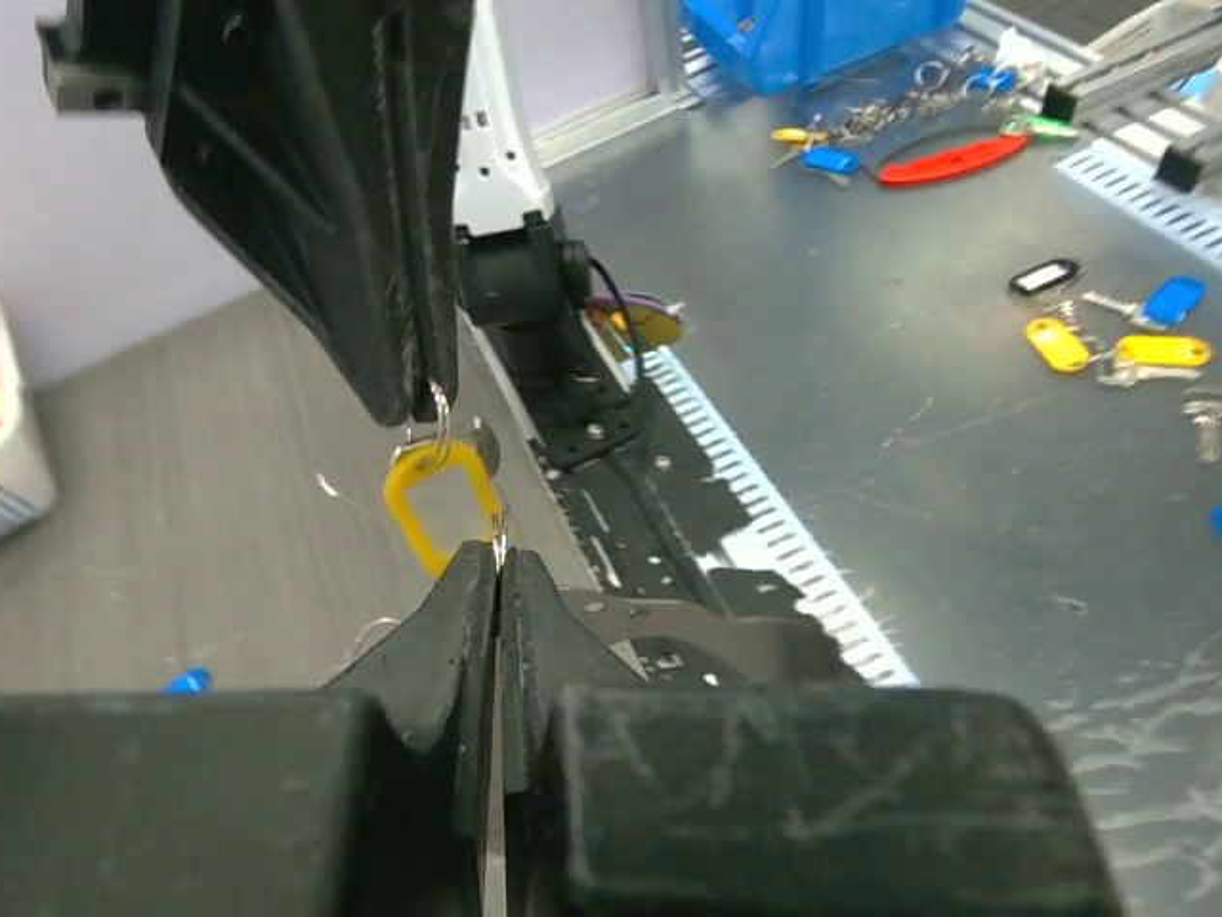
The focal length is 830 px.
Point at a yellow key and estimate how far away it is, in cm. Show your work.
Position in the image: (1056, 342)
Edges: (1034, 321), (1080, 367)
Apparent span = √((1080 - 1034)² + (367 - 321)²) = 65 px
Actual span ≈ 4.3 cm
Depth = focal length × actual span / apparent span = 830 × 4.3 / 65 = 54.9 cm
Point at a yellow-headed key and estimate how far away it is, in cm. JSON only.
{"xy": [1146, 348], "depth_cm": 51.7}
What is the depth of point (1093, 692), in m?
0.41
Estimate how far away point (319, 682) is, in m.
0.53
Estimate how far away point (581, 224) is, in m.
0.74
